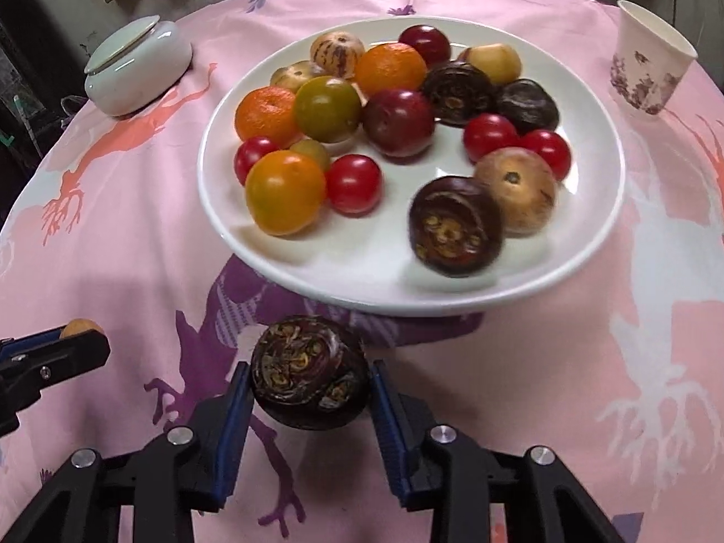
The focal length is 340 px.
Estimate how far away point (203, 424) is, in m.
0.085
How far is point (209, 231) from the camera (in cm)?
20.5
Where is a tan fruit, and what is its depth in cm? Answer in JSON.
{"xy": [337, 50], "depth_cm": 20.1}
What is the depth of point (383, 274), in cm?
15.5
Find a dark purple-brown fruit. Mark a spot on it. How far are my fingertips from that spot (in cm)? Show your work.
Where the fingertips would meet: pixel (316, 378), depth ≈ 12.9 cm
Dark purple-brown fruit: pixel (310, 373), depth ≈ 10.4 cm
Forward = object depth − fingertip depth = 10.4 − 12.9 = -2.5 cm
Right of the fingertips ≈ -0.2 cm
Down from the fingertips ≈ -0.9 cm
Straight-line distance = √(forward² + right² + down²) = √((-2.5)² + (-0.2)² + (-0.9)²) = 2.7 cm
